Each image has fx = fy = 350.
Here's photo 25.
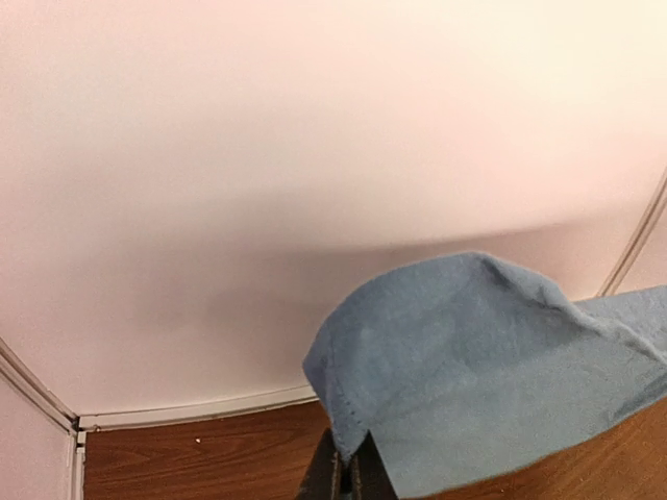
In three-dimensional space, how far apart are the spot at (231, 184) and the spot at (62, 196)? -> About 166mm, straight-line.
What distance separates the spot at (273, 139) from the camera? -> The camera is 288mm from the spot at (273, 139).
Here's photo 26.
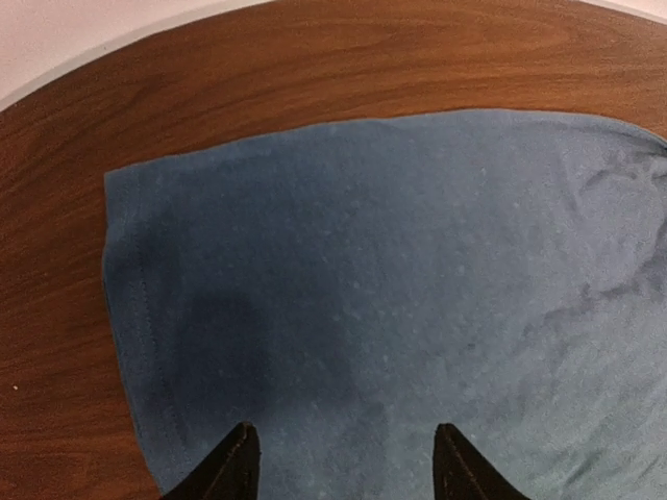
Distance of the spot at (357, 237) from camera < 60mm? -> no
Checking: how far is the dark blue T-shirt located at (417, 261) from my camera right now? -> Roughly 154mm.
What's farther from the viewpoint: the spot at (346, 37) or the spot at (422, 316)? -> The spot at (346, 37) is further away.
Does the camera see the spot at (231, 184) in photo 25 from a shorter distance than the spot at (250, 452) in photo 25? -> yes
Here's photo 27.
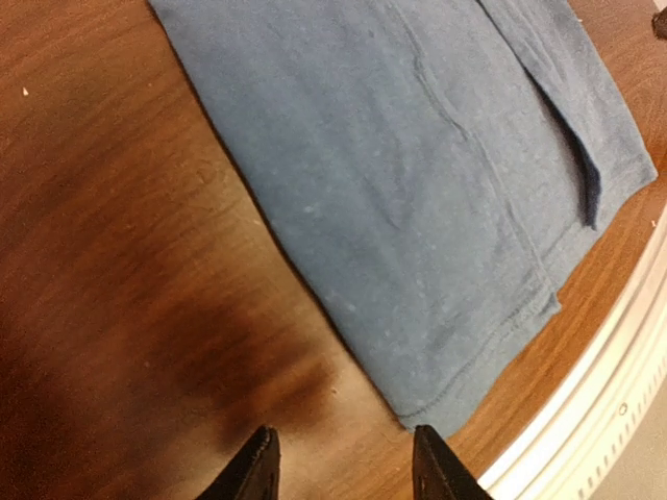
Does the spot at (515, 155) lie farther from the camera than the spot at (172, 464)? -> yes
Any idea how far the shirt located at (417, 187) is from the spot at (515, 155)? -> About 68mm, straight-line.
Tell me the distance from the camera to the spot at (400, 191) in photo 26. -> Its depth is about 160mm.
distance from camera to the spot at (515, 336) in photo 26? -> The depth is 151mm.
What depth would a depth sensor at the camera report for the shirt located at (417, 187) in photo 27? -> The depth is 144mm.
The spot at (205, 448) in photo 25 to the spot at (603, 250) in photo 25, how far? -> Somewhere around 829mm.
